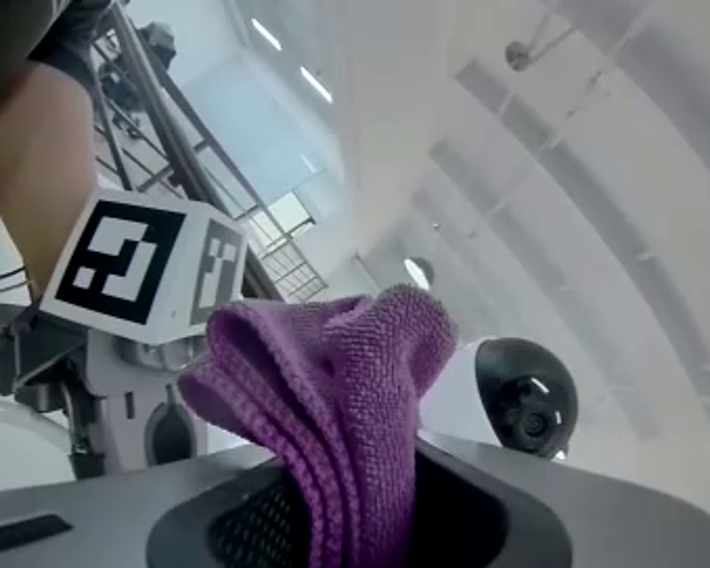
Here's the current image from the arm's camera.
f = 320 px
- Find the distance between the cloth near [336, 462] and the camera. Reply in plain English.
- It's about 0.07 m away.
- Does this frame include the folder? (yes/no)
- no
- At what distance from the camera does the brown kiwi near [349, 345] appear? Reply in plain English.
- I'd need a view that shows the brown kiwi, and this one doesn't.
